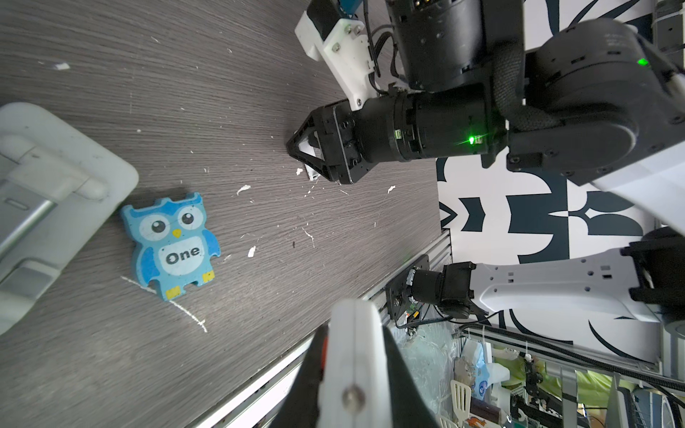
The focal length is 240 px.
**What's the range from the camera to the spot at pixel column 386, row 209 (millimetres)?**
Roughly 464 millimetres.

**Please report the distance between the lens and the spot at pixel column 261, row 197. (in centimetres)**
Looks like 25.6 centimetres.

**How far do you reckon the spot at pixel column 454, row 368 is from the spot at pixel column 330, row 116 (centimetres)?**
The distance is about 85.1 centimetres.

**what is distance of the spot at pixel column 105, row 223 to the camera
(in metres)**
About 0.163 metres.

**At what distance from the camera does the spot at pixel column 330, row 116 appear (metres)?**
About 0.203 metres.

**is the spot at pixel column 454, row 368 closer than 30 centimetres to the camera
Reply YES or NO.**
NO

